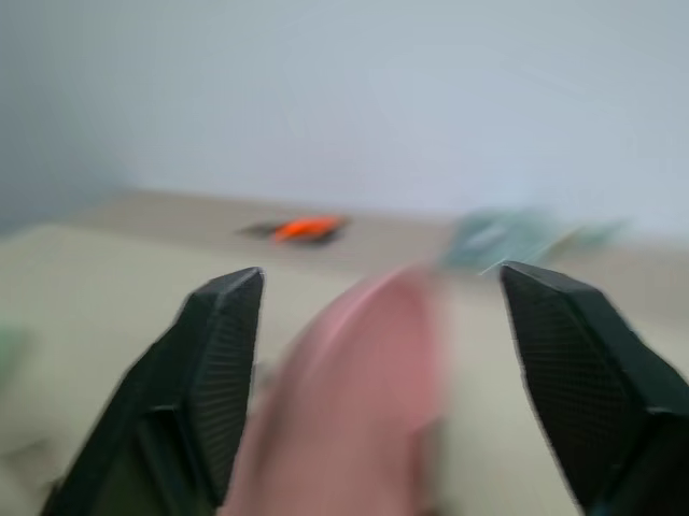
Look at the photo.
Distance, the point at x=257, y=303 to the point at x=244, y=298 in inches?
0.5 inches
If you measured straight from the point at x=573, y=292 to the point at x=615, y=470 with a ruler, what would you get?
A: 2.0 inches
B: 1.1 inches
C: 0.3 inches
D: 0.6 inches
B
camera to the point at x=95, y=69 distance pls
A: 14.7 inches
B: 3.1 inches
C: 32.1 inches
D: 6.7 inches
C
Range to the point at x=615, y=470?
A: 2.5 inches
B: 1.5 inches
A
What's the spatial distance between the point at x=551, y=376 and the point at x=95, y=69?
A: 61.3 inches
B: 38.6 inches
B
